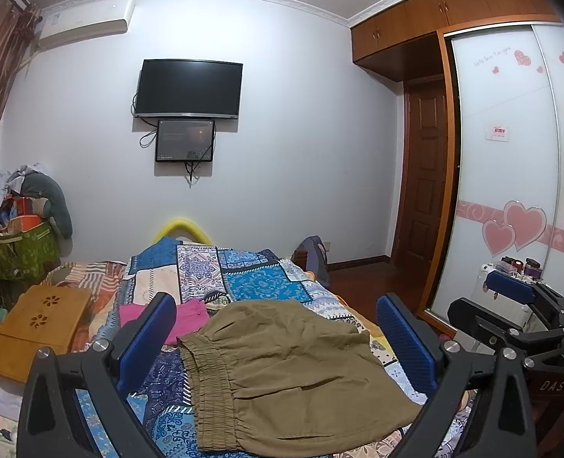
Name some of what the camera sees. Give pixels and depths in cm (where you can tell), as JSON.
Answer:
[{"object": "bed", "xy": [259, 275], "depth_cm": 85.9}, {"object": "pants", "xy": [291, 369], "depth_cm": 37.4}, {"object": "wooden tray", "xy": [36, 326]}]

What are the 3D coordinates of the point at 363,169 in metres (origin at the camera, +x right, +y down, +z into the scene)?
(0.762, -0.555, 2.122)

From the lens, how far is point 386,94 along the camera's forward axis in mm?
2044

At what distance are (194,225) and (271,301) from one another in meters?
1.180

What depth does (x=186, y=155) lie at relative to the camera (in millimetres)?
1428

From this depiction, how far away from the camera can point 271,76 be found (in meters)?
1.571

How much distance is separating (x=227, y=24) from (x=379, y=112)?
1621 millimetres

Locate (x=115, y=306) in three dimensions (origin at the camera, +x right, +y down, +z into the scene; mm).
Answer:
(-530, 250, 604)

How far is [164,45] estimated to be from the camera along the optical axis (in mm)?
1190

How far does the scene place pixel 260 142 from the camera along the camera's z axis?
5.512ft

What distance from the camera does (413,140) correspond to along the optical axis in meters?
2.050

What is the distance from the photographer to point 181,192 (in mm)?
1544

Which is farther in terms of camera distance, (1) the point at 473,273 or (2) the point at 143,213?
(2) the point at 143,213

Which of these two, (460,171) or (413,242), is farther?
(413,242)

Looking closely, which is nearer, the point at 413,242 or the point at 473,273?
the point at 473,273

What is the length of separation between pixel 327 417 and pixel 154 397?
31.6cm

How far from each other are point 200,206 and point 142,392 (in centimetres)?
141.2

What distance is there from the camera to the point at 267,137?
169.2 centimetres
